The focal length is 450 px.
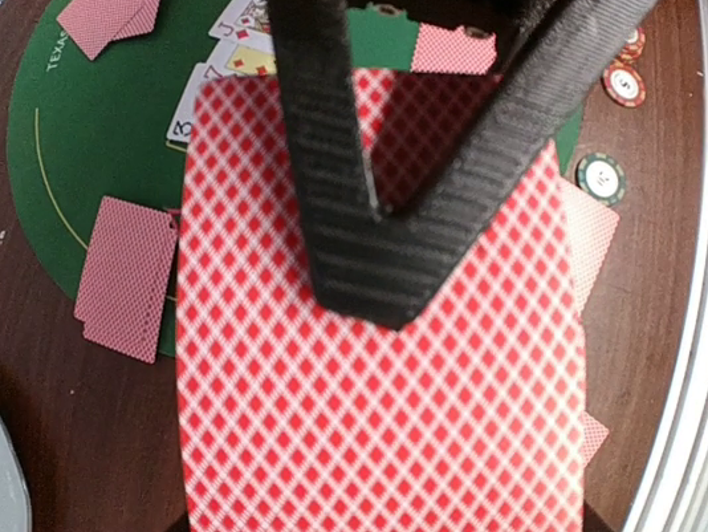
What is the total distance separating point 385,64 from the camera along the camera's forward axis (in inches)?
11.45

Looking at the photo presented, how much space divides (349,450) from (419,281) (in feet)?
0.087

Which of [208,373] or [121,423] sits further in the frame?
[121,423]

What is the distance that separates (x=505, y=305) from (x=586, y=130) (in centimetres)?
28.4

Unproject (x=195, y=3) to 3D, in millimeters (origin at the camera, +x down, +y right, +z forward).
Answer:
(-210, -131, 303)

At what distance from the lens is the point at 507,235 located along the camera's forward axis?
0.064 meters

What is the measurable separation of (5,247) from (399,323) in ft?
1.201

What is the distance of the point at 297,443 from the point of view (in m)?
0.061

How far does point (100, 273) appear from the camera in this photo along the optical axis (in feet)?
0.902

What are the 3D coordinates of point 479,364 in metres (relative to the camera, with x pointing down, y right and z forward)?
(0.014, 0.018, 0.062)

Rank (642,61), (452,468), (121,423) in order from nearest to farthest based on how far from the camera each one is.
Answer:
(452,468) → (121,423) → (642,61)

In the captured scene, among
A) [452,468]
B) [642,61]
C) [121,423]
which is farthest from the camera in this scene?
[642,61]

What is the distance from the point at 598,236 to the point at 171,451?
32.1 centimetres

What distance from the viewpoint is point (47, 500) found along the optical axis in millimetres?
261

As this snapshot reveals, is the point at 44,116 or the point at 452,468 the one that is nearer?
the point at 452,468

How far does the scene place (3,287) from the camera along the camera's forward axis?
0.282 meters

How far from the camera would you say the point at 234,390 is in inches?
2.44

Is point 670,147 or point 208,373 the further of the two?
point 670,147

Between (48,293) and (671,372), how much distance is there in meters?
0.460

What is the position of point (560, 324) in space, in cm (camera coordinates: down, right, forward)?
(0.9, 3.1, 6.3)

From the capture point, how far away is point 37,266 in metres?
0.283

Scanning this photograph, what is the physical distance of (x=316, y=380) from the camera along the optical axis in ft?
0.203

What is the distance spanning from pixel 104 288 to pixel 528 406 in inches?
11.44
